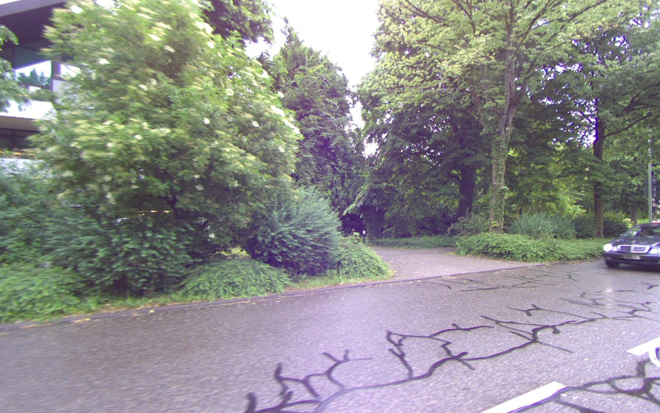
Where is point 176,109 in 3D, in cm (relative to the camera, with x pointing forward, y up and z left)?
(545, 147, 241)

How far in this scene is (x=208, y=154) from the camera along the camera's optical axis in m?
6.35

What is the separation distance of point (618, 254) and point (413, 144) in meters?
12.7

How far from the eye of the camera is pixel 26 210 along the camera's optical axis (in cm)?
635

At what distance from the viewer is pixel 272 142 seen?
7.45 m

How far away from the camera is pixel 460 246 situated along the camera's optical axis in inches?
554

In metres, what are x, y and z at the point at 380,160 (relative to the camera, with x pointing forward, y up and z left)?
(21.21, 2.70, -3.13)

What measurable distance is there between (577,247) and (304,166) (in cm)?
1078

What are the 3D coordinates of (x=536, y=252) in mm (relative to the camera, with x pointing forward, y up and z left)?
(12232, -1595, -7417)

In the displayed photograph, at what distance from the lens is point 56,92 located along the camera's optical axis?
17.7 feet

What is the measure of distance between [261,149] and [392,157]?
11275 millimetres

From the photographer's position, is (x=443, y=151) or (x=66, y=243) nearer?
(x=66, y=243)

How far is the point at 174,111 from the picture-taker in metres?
5.48

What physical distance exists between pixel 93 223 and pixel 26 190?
2.46m

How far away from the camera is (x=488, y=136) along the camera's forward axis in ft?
42.7

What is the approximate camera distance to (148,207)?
249 inches

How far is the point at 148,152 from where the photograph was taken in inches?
213

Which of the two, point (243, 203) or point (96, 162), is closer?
point (96, 162)

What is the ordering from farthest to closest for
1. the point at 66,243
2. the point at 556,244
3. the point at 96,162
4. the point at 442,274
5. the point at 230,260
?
the point at 556,244 > the point at 442,274 > the point at 230,260 > the point at 66,243 > the point at 96,162

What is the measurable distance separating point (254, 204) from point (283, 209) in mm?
649

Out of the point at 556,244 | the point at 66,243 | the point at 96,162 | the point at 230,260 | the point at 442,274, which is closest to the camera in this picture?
the point at 96,162

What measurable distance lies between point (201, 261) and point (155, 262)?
4.22ft

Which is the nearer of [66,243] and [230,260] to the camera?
[66,243]
